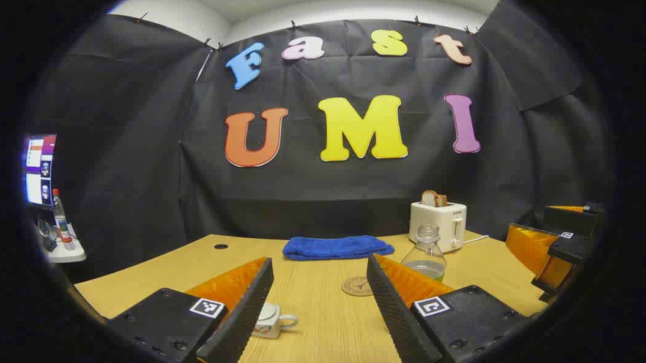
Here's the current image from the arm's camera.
Q: Need depth of the folded blue towel at 337,247 from the camera.
1. 0.27 m
2. 0.58 m
A: 2
Q: Need depth of the round coaster at 358,286 from the camera.
1. 0.36 m
2. 0.21 m
A: 1
Q: Need depth of the surface at 308,125 from the camera.
1. 0.50 m
2. 0.75 m
A: 2
Q: Need depth of the white toaster at 439,220 from the camera.
1. 0.26 m
2. 0.45 m
A: 2
Q: Need depth of the small white teapot at 274,321 from the camera.
1. 0.10 m
2. 0.03 m
3. 0.05 m
4. 0.19 m
A: 4
Q: Need depth of the surface at 243,250 from the camera.
1. 0.60 m
2. 0.32 m
A: 1
Q: I need to know: is the surface at 225,198 nearer the camera than the surface at 408,274 is?
1. No
2. Yes
A: 1
Q: Quick one: depth of the surface at 246,216?
1. 0.76 m
2. 1.38 m
A: 1
